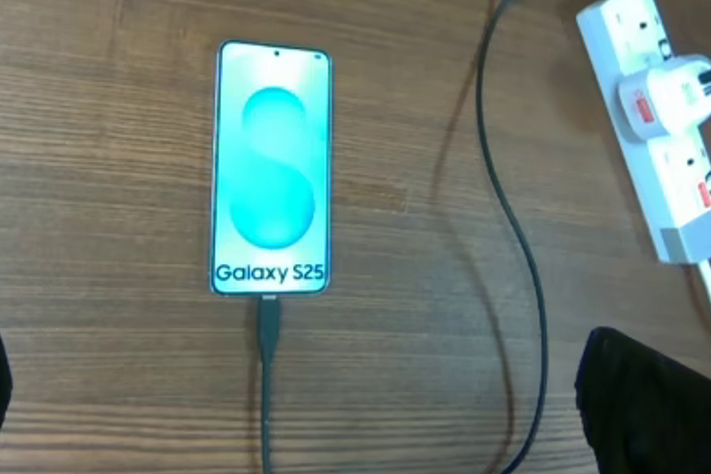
Forward gap along the tool axis between gripper tips and the phone near (272,90)?
A) 241 cm B) 26 cm C) 55 cm D) 115 cm

B

The phone near (272,90), relative to the gripper: left side or right side?
A) left B) right

A

